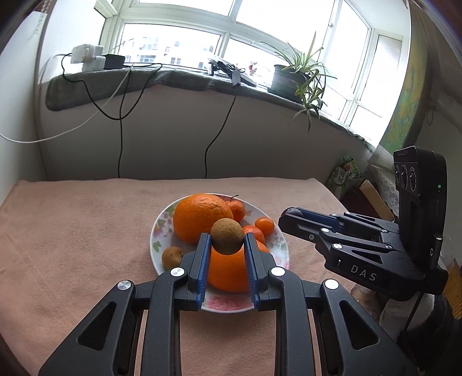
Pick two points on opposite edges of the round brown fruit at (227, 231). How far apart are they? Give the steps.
Actual size ≈ 2.6 cm
Edges: (222, 254), (231, 219)
Apparent size = √((231 − 222)² + (254 − 219)²) = 36 px
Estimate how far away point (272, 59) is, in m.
1.040
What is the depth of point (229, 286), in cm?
15.9
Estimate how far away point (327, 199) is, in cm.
43.6
